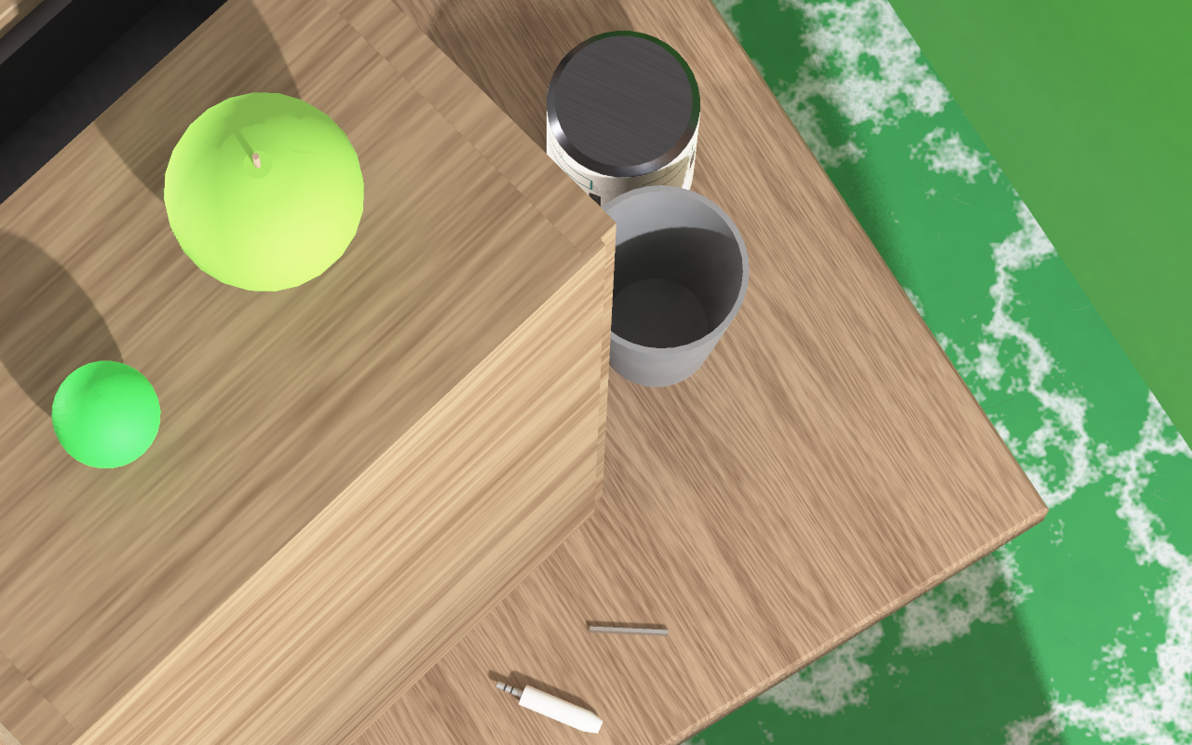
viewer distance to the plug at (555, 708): 192 centimetres.
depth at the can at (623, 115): 189 centimetres.
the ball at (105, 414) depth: 144 centimetres.
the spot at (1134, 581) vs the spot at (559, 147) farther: The spot at (1134, 581).
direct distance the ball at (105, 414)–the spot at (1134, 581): 134 centimetres.
